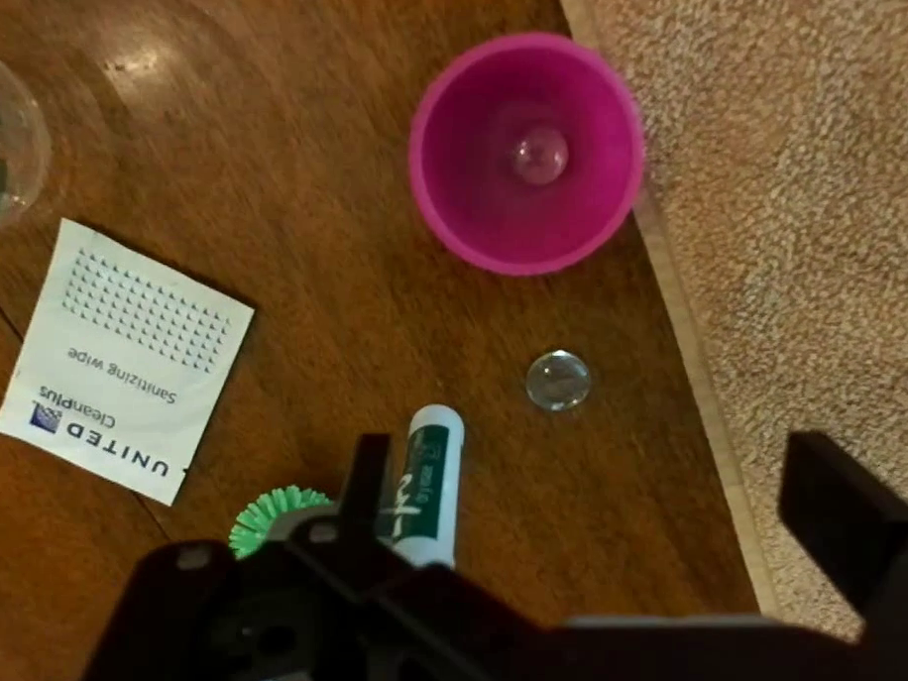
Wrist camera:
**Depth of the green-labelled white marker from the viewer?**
about 19.6cm

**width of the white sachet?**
about 6.5cm

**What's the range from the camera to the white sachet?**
about 23.9cm

